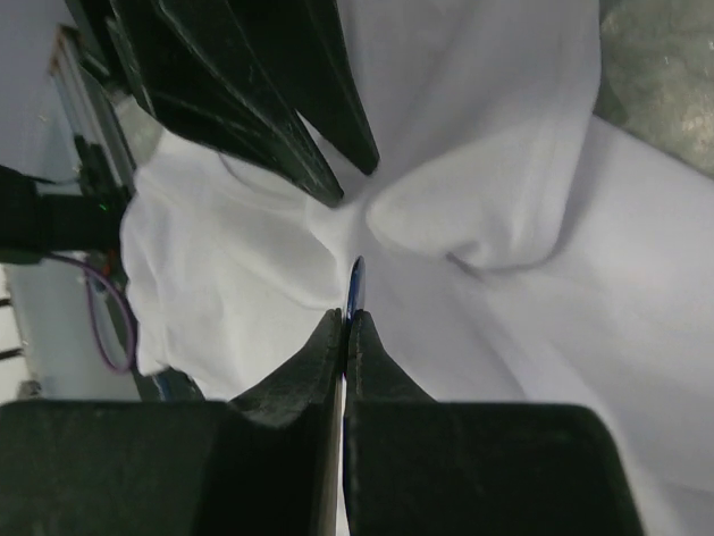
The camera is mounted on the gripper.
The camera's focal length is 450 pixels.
Input: In this picture, how far from the camera is the spot at (702, 136)? Give it in cm. Reply in plain English.
Output: In camera coordinates, the spot at (702, 136) has a depth of 15.3 centimetres.
Input: From the camera, how far is the spot at (220, 252)? Give it in cm. Reply in plain English.
Output: In this image, the depth of the spot at (220, 252) is roughly 35.7 centimetres.
Input: Tell me the distance between the spot at (148, 183) and the spot at (220, 252). Give it in cm. Reply in plain English.
Output: Straight-line distance, the spot at (148, 183) to the spot at (220, 252): 12.2 centimetres.
Input: Could you estimate how much farther the spot at (148, 183) is from the camera than the spot at (375, 378)? Give it in cm. Reply in plain English.
Output: The offset in depth of the spot at (148, 183) relative to the spot at (375, 378) is 32.6 centimetres.
Input: Now determine: the spot at (422, 65) or the spot at (70, 222), which is farther from the camera? Reply in plain English.
Output: When the spot at (422, 65) and the spot at (70, 222) are compared by camera distance, the farther is the spot at (70, 222).
